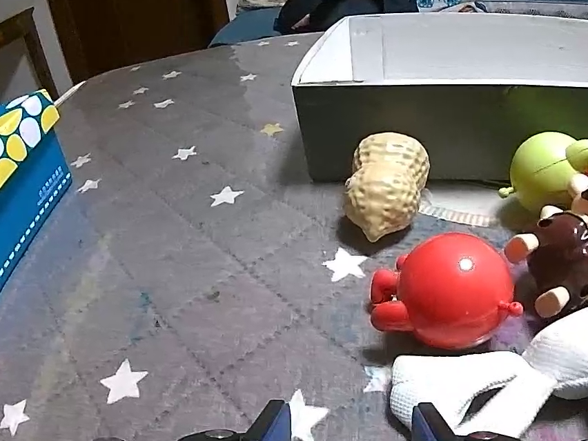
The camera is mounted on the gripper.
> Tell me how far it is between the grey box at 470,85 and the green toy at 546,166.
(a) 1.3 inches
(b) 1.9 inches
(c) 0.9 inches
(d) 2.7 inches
d
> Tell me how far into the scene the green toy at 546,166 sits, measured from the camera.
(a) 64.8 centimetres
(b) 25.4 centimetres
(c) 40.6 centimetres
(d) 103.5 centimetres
b
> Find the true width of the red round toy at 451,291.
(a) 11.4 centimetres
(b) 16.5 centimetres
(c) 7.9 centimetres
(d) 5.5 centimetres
d
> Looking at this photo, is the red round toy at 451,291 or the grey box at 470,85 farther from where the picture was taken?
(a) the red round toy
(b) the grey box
b
